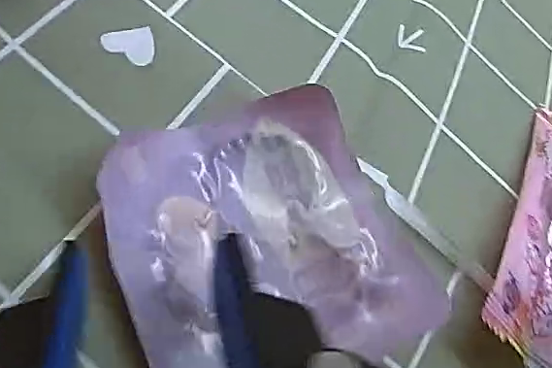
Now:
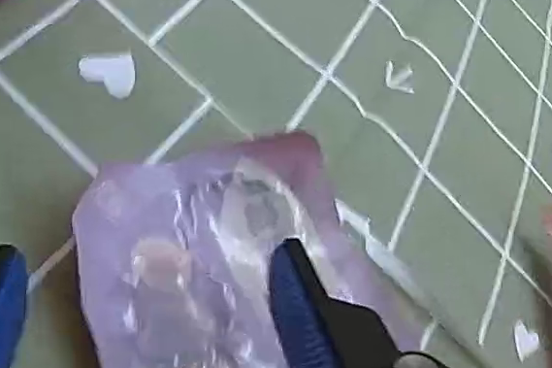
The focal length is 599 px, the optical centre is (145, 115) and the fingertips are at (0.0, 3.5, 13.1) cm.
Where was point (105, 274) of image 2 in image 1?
[132, 232]
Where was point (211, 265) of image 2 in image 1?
[236, 220]
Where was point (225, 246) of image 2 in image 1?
[248, 202]
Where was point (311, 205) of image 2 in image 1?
[332, 160]
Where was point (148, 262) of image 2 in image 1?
[174, 219]
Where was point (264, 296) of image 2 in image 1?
[290, 247]
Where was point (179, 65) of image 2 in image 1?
[197, 35]
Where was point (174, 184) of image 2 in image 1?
[196, 146]
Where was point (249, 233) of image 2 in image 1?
[271, 189]
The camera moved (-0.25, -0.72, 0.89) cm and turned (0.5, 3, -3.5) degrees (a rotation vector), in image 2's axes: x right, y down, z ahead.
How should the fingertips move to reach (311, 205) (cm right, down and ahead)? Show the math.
Match in image 1: (332, 160)
Lens distortion: small
With the camera's turn undone = (332, 160) rotated by (-0.5, -3, 3.5) degrees = (295, 175)
Disparity in y = 175 - 205 = -30 px
Pixels from centre = 175 - 115 = 60 px
Depth = (focal length · move down - pixels from centre · move ahead) / disparity = (599 · (-0.72) - 60 · 0.89) / (-30) = (-431.28 - 53.4) / (-30) = -484.68 / (-30) = 16.2 cm
Right of the camera ≈ 4.6 cm
Down from the camera ≈ 2.5 cm
From the fingertips = (right, down, depth) - fingertips = (4.6, 2.5, 16.2) - (0.0, 3.5, 13.1) = (4.6, -1.0, 3.1) cm
Would the fingertips close on that exact spot? no
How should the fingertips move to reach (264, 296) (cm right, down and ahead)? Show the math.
Match in image 1: (290, 247)
Lens distortion: too large to triangulate
Estimated depth ≈ 13.7 cm
Right of the camera ≈ 2.8 cm
Down from the camera ≈ 4.3 cm
From the fingertips = (right, down, depth) - fingertips = (2.8, 4.3, 13.7) - (0.0, 3.5, 13.1) = (2.8, 0.8, 0.6) cm
Would the fingertips close on that exact spot? maybe
